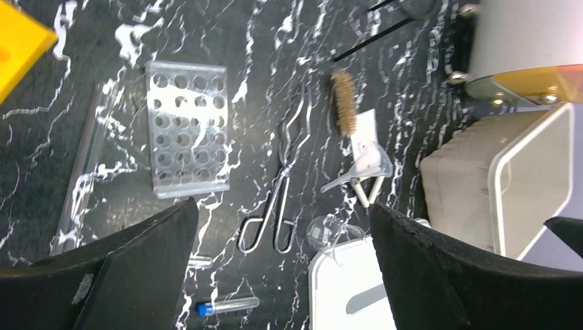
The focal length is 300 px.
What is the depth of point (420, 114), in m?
0.543
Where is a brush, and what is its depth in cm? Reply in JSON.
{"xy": [343, 82], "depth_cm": 41.2}
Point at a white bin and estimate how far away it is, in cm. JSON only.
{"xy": [496, 174], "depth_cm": 42.3}
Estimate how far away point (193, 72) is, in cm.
31.9
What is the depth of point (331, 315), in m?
0.475
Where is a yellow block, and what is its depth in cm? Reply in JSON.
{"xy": [27, 38], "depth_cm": 24.1}
